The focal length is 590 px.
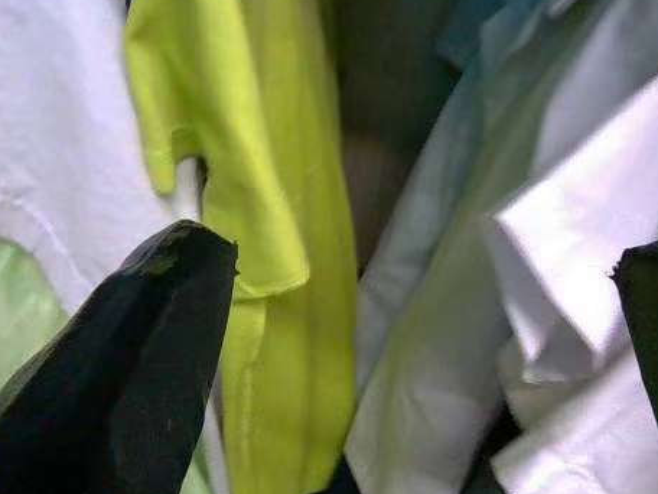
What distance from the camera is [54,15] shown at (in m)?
0.24

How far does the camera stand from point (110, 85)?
258mm

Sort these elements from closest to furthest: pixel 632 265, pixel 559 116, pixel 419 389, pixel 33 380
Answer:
pixel 33 380
pixel 632 265
pixel 559 116
pixel 419 389

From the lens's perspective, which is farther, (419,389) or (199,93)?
(419,389)

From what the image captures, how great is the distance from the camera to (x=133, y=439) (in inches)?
2.67

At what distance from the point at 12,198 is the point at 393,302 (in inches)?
13.94

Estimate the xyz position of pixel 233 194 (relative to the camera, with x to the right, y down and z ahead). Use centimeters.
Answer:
(-4.3, -2.4, 27.2)

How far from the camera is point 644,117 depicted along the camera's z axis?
6.97 inches

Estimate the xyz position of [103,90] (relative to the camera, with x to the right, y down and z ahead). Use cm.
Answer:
(-9.7, -6.7, 25.8)

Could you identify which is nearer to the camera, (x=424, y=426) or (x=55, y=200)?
(x=55, y=200)

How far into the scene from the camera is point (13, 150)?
279 mm

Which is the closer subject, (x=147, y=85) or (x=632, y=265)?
(x=632, y=265)

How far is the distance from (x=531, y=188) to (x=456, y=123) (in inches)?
12.88

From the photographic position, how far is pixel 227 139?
0.829ft

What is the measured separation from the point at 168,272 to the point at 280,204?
0.637 feet

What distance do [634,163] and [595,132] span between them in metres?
0.02

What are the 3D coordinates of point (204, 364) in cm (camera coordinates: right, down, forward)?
(-1.9, 1.8, 9.1)

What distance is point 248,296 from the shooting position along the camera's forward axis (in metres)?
0.31

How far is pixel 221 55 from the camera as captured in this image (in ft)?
0.76

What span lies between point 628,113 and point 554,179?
31 millimetres

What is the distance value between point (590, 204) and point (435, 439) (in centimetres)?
26.8

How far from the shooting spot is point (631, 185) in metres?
0.18

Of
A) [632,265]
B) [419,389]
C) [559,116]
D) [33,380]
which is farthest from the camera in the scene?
[419,389]
